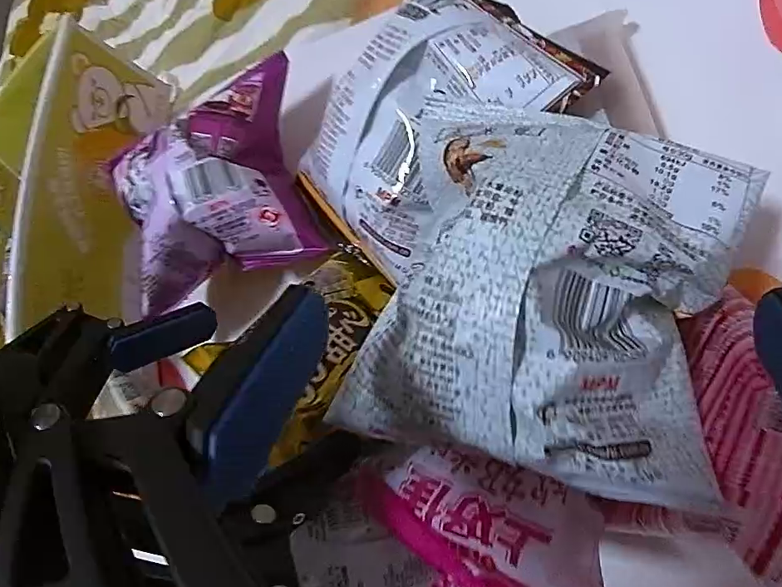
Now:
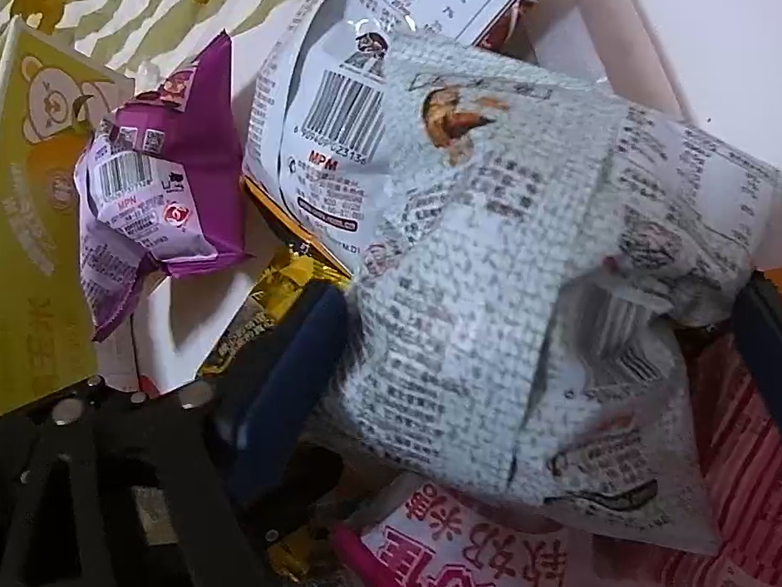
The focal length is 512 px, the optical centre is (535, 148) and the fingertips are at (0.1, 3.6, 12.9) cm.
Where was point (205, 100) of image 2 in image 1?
[264, 113]
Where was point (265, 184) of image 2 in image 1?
[326, 195]
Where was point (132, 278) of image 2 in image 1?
[202, 272]
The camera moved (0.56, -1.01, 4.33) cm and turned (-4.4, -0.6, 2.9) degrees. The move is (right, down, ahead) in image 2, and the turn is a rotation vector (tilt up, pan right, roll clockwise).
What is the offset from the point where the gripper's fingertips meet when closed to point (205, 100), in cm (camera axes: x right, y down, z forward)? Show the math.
Same point in image 1: (264, 113)
Lens distortion: too large to triangulate
Depth ~ 19.2 cm
Right of the camera ~ -14.7 cm
Down from the camera ~ -2.2 cm
From the fingertips = (right, down, depth) - fingertips = (-14.7, -2.2, 19.2) - (0.1, 3.6, 12.9) = (-14.8, -5.8, 6.3) cm
Between the fingers? no
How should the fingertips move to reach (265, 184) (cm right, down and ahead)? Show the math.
Same point in image 1: (326, 195)
Lens distortion: too large to triangulate
Depth ~ 16.1 cm
Right of the camera ~ -9.5 cm
Down from the camera ~ 1.3 cm
From the fingertips = (right, down, depth) - fingertips = (-9.5, 1.3, 16.1) - (0.1, 3.6, 12.9) = (-9.6, -2.3, 3.2) cm
Between the fingers? no
